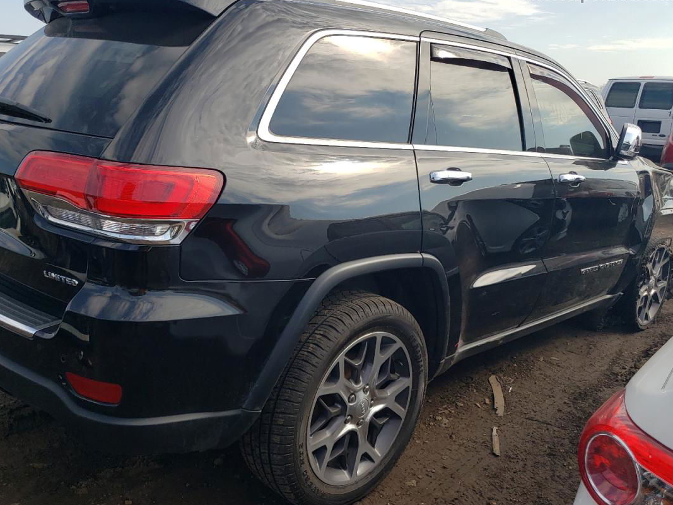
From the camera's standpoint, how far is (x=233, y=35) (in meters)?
2.12

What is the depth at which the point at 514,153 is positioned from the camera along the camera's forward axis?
126 inches

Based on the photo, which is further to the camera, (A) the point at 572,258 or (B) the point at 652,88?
(B) the point at 652,88

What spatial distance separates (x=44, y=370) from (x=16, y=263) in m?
0.38

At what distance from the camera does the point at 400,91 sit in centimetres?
265

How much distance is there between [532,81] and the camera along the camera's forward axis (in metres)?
3.42

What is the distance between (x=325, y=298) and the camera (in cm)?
238

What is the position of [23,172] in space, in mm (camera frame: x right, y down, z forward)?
(-991, -253, 1985)

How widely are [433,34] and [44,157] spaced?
1740 mm

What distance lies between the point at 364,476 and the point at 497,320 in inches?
43.5

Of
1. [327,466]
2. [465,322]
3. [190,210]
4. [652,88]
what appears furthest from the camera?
[652,88]

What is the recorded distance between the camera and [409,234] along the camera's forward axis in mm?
2495

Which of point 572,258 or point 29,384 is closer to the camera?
point 29,384

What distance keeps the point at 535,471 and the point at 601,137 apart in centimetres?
214

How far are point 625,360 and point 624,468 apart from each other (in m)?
3.20

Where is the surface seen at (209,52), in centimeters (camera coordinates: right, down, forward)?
(-41, -65, 206)

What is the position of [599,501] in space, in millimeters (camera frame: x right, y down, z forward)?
(552, 523, 1367)

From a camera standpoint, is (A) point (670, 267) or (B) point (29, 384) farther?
(A) point (670, 267)

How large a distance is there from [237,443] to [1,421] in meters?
1.29

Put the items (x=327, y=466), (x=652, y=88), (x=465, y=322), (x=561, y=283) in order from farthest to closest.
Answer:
1. (x=652, y=88)
2. (x=561, y=283)
3. (x=465, y=322)
4. (x=327, y=466)

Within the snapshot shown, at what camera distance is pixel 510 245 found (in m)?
3.10

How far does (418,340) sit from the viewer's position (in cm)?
265

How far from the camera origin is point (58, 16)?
97.6 inches
